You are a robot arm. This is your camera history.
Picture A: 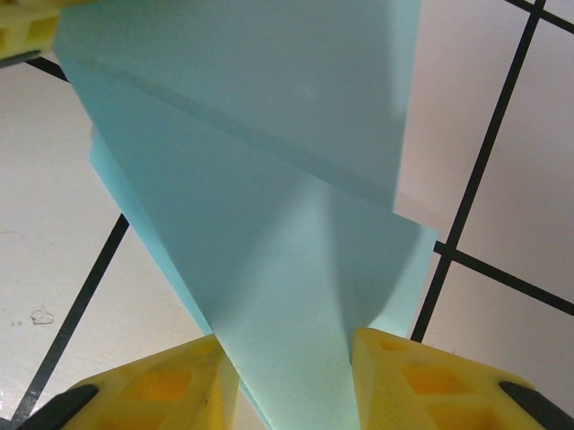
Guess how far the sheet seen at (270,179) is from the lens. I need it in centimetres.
11.1
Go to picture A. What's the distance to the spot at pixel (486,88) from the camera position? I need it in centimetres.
12.7
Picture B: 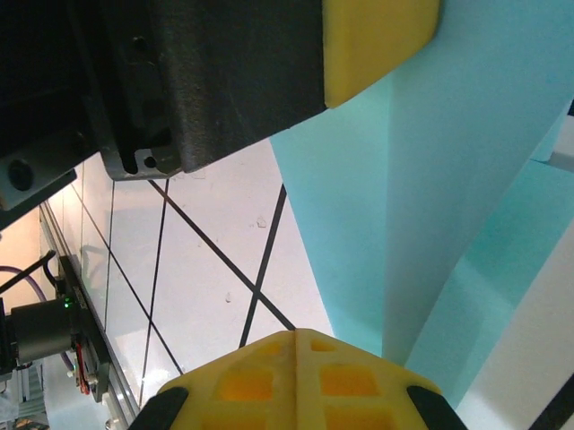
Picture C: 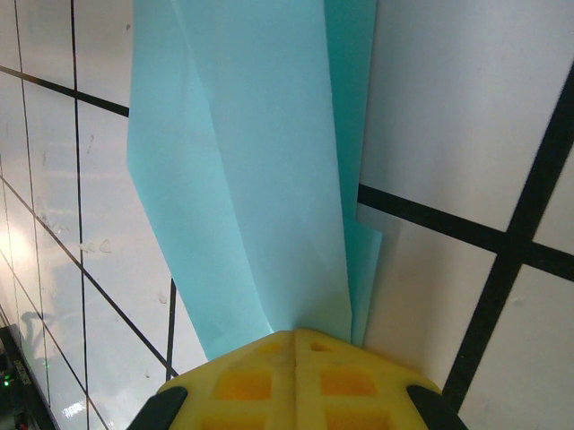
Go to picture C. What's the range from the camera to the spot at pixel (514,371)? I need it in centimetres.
6.1
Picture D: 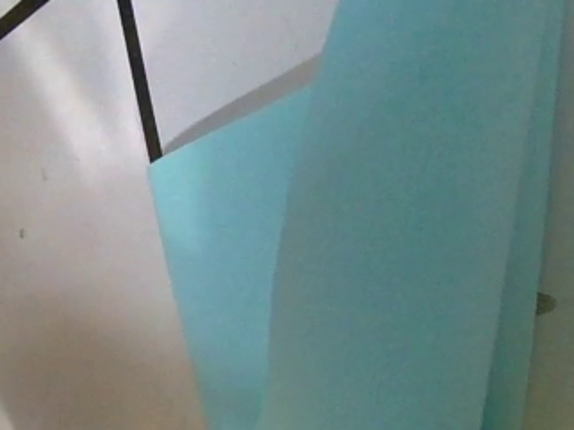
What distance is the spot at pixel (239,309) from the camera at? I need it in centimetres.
11.2
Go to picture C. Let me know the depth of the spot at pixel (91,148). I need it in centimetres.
17.4
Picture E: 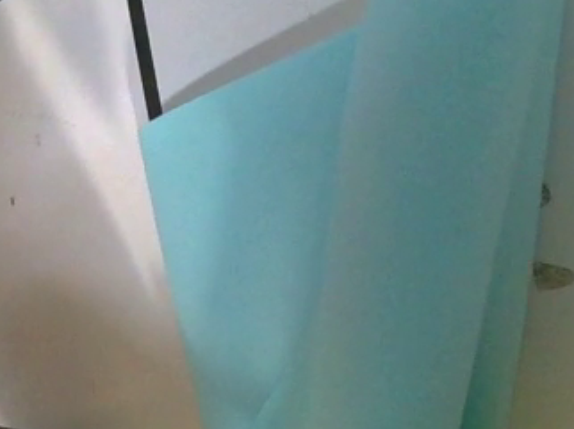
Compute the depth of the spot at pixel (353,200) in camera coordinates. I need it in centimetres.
8.2
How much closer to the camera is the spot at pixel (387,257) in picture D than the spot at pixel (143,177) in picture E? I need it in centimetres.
4.2
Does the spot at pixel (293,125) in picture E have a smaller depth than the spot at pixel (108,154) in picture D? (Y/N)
Y
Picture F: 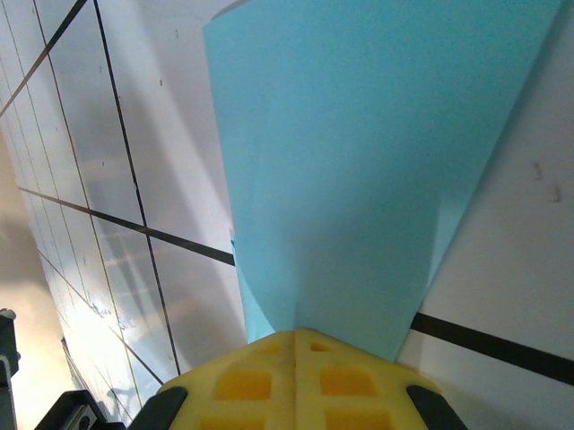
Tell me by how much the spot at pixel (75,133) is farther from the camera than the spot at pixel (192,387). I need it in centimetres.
14.7
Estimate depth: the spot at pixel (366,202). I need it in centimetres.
6.6
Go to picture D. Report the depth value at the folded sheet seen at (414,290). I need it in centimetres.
8.0
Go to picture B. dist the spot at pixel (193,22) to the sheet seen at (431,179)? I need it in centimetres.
6.7
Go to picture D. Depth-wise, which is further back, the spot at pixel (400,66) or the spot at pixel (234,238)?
spot at pixel (234,238)
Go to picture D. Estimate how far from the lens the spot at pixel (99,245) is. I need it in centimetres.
13.9
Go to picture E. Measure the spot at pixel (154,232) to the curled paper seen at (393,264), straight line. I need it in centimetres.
5.8
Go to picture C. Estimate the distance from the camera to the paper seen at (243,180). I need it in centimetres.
9.2
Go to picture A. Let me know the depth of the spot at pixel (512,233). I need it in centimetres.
12.1
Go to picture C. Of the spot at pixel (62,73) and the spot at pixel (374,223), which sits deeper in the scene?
spot at pixel (62,73)
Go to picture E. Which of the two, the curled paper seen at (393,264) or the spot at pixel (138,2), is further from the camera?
spot at pixel (138,2)
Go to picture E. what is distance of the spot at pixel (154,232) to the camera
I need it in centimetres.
12.5
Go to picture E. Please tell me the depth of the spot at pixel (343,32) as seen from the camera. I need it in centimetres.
9.0
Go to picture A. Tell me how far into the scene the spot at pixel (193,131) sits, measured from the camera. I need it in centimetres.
11.0
